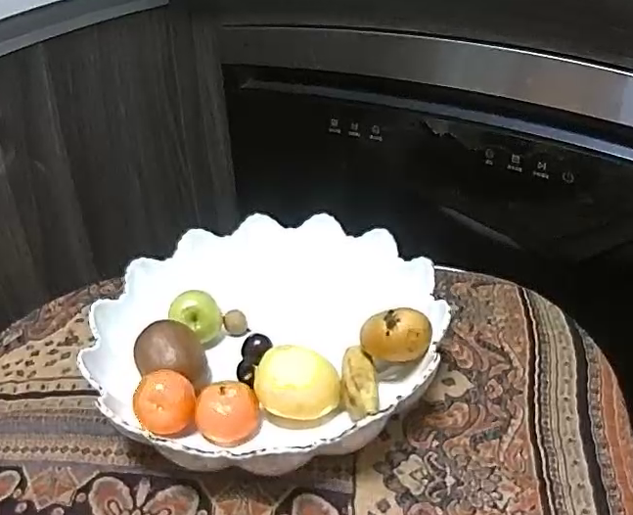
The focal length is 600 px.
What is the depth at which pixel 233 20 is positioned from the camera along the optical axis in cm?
69.6

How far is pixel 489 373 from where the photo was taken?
0.465 metres

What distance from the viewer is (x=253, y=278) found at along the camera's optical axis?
553 millimetres

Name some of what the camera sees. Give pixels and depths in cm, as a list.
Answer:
- white scalloped bowl (315,273): 54.8 cm
- dishwasher (472,164): 60.0 cm

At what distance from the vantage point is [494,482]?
36.9cm

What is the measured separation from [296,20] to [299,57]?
45 mm

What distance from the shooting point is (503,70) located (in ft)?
1.738

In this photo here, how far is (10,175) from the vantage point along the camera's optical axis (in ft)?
1.936

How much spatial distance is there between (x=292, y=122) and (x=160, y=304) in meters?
0.304

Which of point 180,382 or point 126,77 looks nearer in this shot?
point 180,382

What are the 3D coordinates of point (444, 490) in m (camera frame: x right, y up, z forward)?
(0.084, -0.153, 0.372)

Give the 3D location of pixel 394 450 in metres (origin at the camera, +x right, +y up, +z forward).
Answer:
(0.054, -0.135, 0.406)

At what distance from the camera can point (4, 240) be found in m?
0.601

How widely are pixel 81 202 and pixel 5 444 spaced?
324mm

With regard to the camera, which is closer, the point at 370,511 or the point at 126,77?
the point at 370,511

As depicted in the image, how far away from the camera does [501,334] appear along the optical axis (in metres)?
0.503

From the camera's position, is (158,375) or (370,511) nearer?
(370,511)

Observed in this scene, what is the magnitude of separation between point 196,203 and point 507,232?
1.420ft
